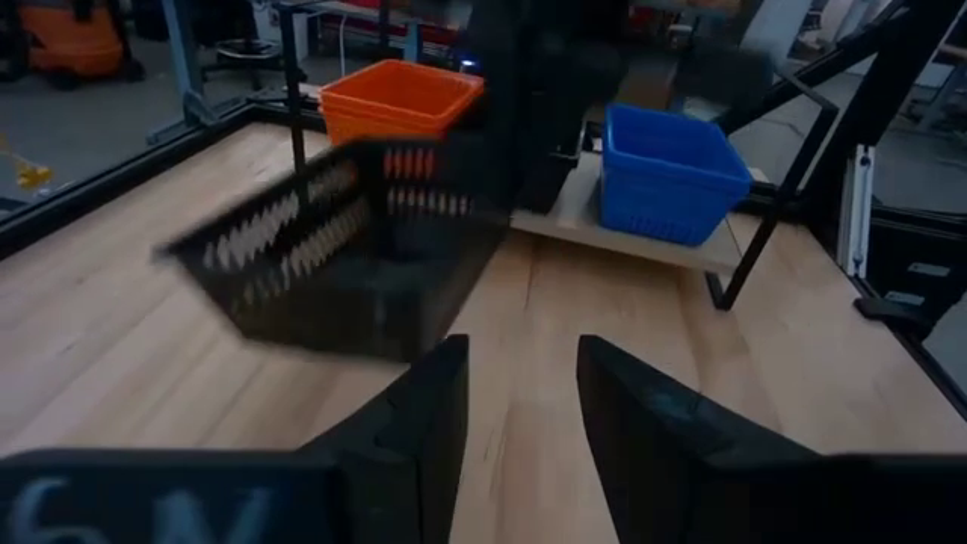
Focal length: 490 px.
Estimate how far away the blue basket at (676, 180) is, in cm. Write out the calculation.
Actual size ≈ 11.4 cm
Edge pixels: (603, 164), (747, 193)
Apparent size = √((747 - 603)² + (193 - 164)²) = 147 px
Distance = focal length · actual size / apparent size = 490 · 11.4 / 147 = 38.0 cm
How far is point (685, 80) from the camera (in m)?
0.194
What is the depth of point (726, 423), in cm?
6.7
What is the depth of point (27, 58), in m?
2.709
